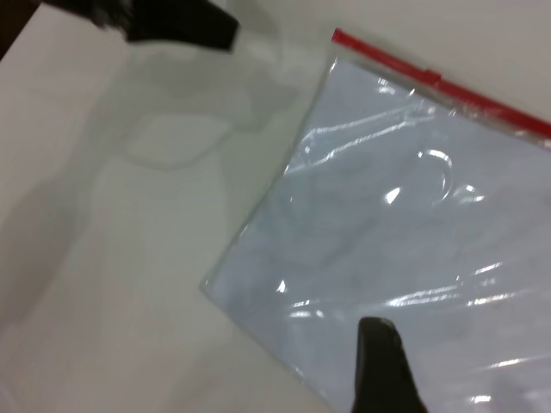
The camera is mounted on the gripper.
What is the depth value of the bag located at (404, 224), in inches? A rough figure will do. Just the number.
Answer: 14
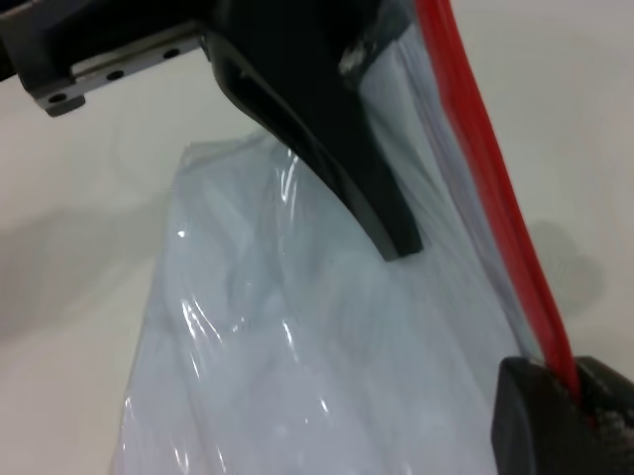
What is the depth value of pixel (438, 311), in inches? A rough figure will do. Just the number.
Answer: 11
